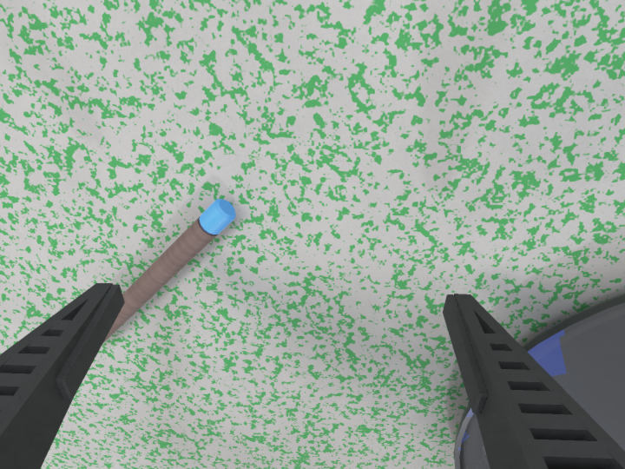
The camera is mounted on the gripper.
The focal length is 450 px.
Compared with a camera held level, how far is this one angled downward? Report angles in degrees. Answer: 58
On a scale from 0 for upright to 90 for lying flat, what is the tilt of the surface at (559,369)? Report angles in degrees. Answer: 90
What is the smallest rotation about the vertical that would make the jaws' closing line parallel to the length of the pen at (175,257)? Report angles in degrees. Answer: 47
